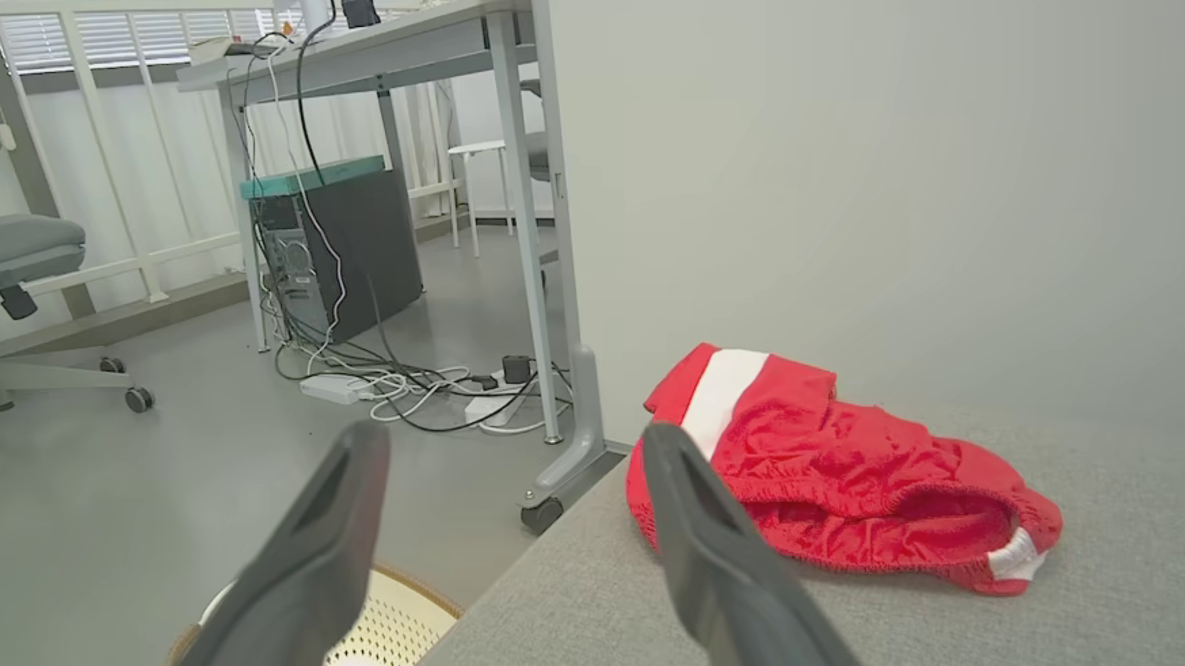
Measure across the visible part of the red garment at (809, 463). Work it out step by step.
True size ≈ 25.4 cm
Edge pixels: (657, 387), (1032, 576)
Apparent size = √((1032 − 657)² + (576 − 387)²) = 420 px
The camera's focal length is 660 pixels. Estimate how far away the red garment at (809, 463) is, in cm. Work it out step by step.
Distance from the camera = focal length × true size / apparent size = 660 × 25.4 / 420 = 39.9 cm
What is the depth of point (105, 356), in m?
2.13
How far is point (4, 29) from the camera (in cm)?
209.3
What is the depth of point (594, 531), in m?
0.42
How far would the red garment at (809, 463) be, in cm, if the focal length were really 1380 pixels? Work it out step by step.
Distance from the camera = focal length × true size / apparent size = 1380 × 25.4 / 420 = 83.5 cm
